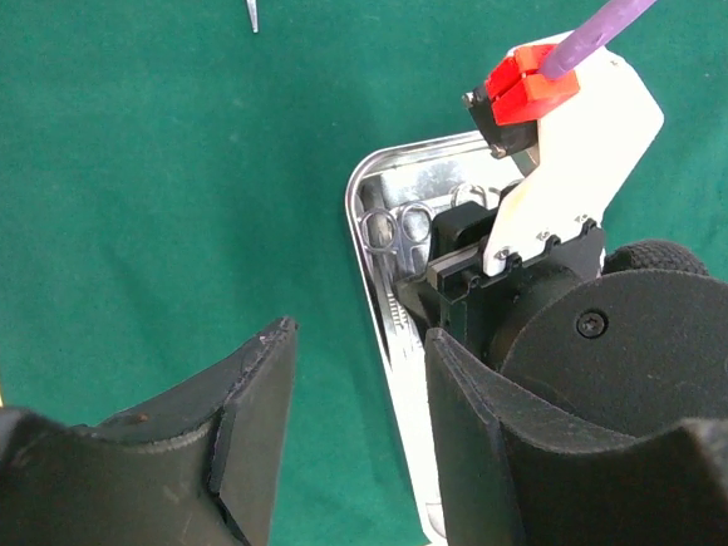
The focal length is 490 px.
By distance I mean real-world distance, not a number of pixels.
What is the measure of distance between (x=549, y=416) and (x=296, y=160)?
0.240 meters

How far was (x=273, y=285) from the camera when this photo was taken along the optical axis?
0.290 meters

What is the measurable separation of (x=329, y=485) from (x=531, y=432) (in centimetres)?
26.3

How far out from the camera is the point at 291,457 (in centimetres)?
29.8

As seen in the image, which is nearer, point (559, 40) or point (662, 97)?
point (559, 40)

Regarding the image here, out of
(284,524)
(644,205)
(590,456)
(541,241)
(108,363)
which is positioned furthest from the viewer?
(644,205)

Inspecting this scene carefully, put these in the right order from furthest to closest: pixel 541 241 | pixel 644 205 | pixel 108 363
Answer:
pixel 644 205 → pixel 108 363 → pixel 541 241

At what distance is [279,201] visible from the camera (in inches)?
11.39

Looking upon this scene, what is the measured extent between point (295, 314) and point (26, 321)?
142 millimetres

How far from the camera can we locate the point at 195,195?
0.274m

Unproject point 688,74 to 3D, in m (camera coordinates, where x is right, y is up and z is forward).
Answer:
(0.255, 0.156, 0.383)

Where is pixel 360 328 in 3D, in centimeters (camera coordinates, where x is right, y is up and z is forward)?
(-0.2, -3.5, 30.9)

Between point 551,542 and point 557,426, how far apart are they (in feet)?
0.067

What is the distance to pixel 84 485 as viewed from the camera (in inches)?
1.75

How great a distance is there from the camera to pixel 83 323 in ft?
0.851

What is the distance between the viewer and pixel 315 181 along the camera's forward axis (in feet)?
0.970

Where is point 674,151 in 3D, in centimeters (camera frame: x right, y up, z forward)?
(24.4, 9.6, 38.2)

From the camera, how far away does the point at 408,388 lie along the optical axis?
1.052ft

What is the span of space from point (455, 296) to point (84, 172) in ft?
0.673

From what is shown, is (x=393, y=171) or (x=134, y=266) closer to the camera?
(x=134, y=266)

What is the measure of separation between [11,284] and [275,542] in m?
0.210

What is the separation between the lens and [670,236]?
0.384 metres
